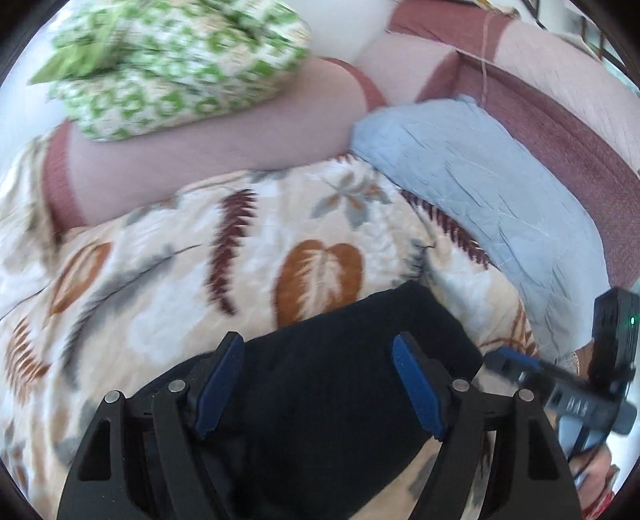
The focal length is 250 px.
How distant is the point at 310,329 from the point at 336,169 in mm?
360

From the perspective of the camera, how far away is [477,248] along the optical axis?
0.954 ft

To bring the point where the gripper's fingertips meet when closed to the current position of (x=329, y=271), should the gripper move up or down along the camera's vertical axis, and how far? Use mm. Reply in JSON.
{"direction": "up", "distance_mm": 31}

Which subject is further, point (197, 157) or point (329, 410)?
point (197, 157)

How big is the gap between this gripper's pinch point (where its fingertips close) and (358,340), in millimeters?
93

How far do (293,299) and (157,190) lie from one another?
12.70 inches

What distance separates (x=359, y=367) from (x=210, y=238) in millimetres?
250

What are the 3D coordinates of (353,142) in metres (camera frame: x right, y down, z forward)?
(0.075, -0.274, 0.481)

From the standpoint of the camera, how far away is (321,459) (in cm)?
15.9

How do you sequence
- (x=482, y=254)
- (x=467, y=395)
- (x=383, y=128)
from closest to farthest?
1. (x=467, y=395)
2. (x=482, y=254)
3. (x=383, y=128)

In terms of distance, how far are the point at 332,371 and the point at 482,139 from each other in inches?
20.18

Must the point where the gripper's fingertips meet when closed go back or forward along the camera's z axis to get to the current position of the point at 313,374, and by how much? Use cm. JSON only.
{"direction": "forward", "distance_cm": 6.3}

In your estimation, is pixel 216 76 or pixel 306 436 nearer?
pixel 306 436

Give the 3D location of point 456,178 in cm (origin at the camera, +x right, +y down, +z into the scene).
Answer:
(21.5, -14.1, 32.3)

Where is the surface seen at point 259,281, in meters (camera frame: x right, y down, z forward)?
(-0.069, 0.014, 0.280)

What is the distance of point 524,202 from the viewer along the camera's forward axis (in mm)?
278

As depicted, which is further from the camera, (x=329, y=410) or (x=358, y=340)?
(x=358, y=340)

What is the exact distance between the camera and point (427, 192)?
366mm

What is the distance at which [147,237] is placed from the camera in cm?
30.4

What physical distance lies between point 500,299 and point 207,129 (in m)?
0.499

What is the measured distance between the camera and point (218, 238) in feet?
1.031

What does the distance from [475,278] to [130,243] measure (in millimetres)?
488

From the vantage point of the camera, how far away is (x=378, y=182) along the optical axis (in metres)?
0.428

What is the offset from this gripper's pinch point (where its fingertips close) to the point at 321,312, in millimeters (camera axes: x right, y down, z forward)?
(3, 13, 140)

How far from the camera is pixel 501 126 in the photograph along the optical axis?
39.0 centimetres

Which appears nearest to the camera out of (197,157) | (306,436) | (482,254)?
(306,436)

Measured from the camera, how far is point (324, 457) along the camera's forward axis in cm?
16.0
